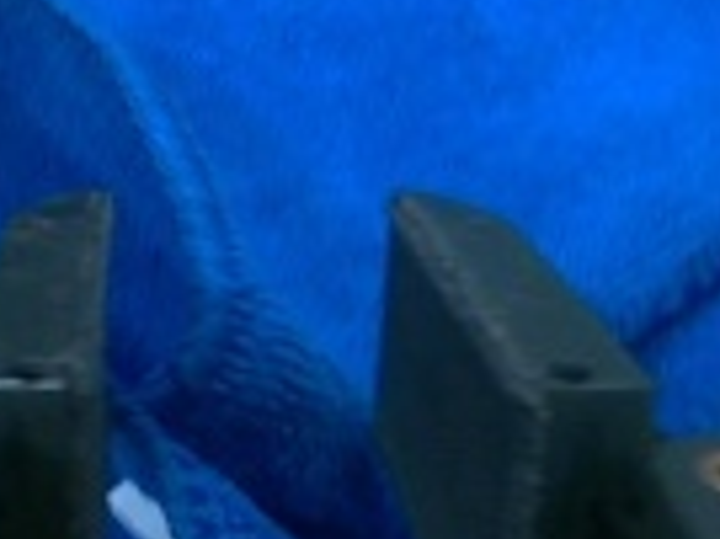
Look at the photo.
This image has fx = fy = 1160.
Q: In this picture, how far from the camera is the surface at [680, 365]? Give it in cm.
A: Approximately 14.3 centimeters.
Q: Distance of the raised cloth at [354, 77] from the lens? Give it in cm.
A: Depth: 16.5 centimeters.
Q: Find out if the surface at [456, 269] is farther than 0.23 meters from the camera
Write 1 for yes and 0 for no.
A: 0
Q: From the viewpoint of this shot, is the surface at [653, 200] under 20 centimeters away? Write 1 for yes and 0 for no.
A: 1
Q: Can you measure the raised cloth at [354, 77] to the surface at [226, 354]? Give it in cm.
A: Just about 7.0 centimeters.
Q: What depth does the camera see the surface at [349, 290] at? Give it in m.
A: Close to 0.137 meters.
